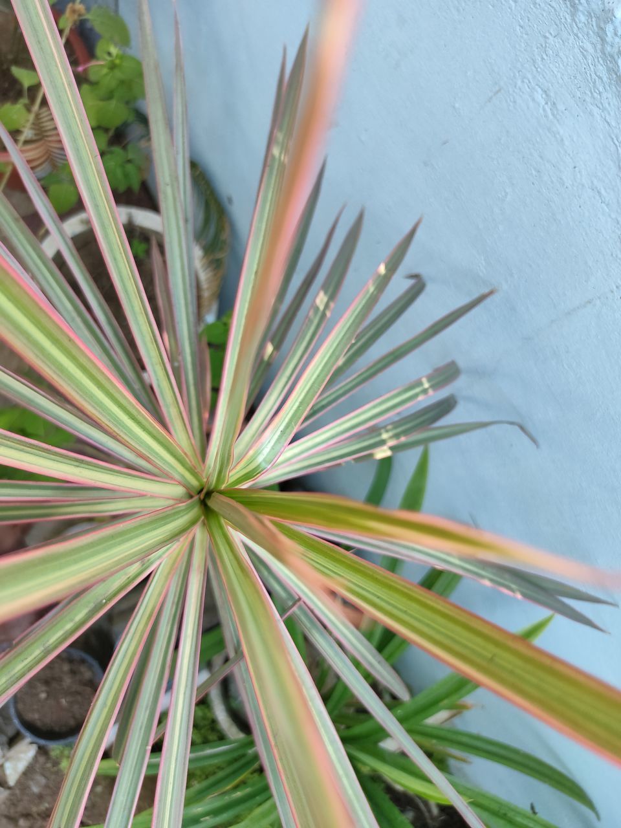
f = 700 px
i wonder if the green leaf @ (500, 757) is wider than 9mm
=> yep
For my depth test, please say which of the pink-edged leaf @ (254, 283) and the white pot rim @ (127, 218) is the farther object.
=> The white pot rim is more distant.
